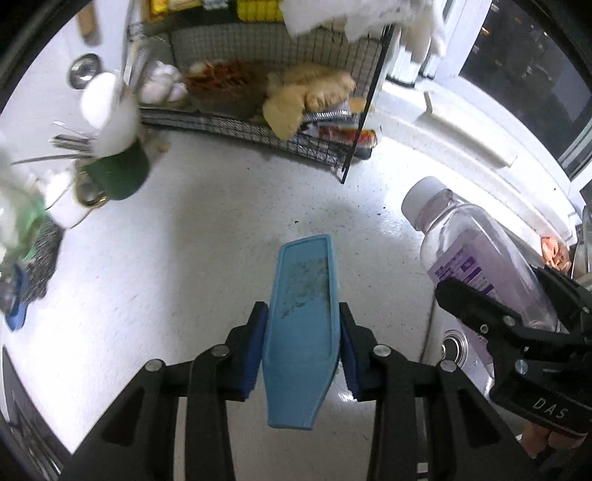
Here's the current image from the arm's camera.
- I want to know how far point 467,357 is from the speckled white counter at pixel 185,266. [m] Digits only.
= 0.346
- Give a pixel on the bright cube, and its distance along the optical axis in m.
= Bright cube not visible.
